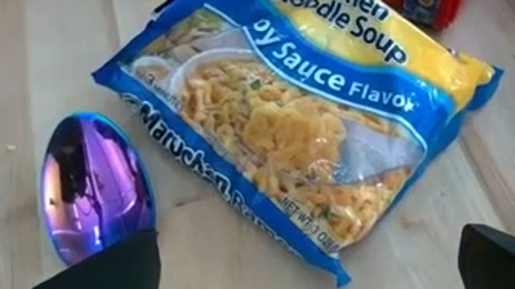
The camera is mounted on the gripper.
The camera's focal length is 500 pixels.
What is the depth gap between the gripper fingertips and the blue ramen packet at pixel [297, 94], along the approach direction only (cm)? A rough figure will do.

~9 cm

